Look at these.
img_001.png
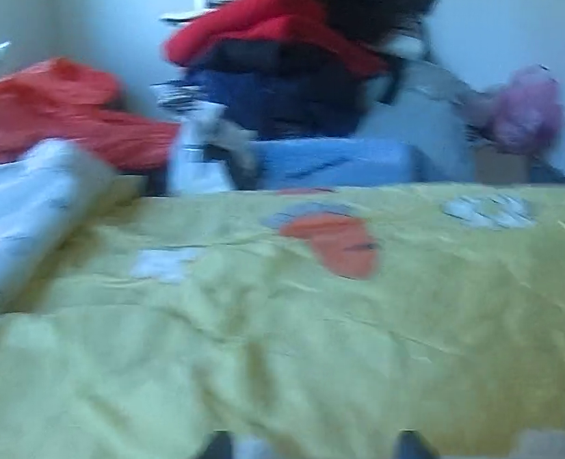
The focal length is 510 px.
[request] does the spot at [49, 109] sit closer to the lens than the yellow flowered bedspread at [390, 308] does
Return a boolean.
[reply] False
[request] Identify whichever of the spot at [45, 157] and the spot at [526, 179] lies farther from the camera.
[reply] spot at [526, 179]
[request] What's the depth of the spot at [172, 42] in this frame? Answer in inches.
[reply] 67.8
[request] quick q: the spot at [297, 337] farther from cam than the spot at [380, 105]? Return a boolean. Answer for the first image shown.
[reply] False
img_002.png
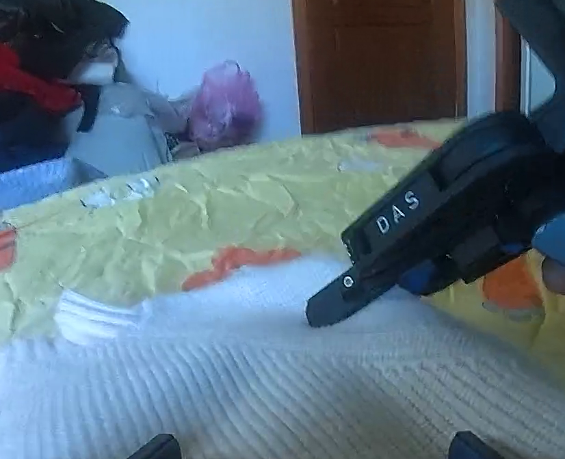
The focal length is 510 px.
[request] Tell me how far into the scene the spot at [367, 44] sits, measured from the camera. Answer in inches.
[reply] 91.4
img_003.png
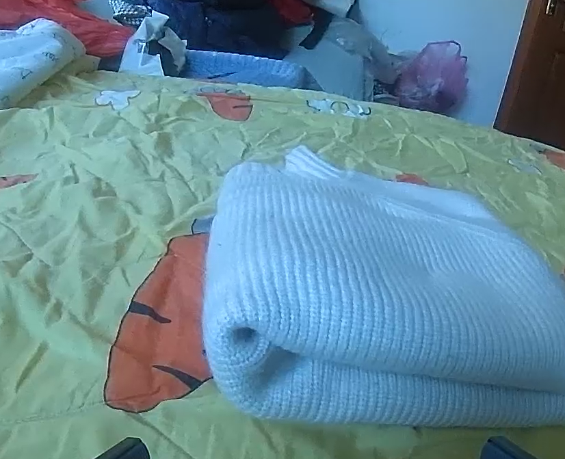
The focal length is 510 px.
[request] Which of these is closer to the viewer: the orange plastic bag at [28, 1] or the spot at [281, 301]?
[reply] spot at [281, 301]
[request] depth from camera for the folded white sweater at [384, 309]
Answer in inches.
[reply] 8.8
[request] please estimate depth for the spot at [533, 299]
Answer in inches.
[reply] 10.0
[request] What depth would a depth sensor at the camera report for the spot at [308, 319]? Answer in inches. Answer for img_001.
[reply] 14.0
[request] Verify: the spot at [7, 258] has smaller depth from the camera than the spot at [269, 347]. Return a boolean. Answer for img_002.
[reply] False
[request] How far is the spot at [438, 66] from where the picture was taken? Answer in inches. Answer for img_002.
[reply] 96.0
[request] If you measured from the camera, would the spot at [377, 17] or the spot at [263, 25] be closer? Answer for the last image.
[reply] spot at [263, 25]
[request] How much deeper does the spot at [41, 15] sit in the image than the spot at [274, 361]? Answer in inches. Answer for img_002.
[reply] 56.2
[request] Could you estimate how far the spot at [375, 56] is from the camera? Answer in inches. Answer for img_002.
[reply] 92.5
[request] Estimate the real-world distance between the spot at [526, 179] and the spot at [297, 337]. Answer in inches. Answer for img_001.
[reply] 66.5
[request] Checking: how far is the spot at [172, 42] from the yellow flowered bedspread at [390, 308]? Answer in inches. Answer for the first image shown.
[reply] 63.6
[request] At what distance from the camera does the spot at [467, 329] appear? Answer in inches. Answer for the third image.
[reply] 8.9
